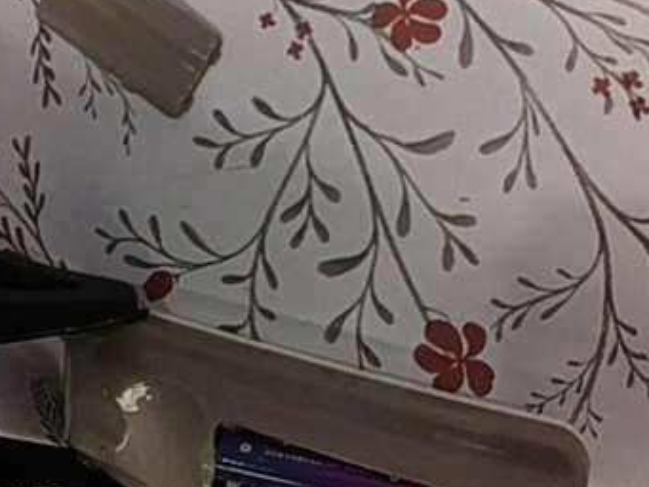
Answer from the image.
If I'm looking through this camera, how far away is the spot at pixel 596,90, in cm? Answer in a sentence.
The spot at pixel 596,90 sits 11.9 centimetres from the camera.

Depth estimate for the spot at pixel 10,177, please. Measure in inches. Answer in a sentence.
Looking through the camera, the spot at pixel 10,177 is about 7.2 inches away.

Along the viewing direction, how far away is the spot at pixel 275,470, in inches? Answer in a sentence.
The camera sees the spot at pixel 275,470 at a depth of 5.1 inches.

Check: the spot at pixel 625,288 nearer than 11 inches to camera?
Yes

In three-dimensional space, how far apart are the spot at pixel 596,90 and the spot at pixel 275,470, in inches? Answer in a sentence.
The spot at pixel 596,90 and the spot at pixel 275,470 are 4.0 inches apart.

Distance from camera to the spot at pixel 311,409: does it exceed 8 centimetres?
Yes

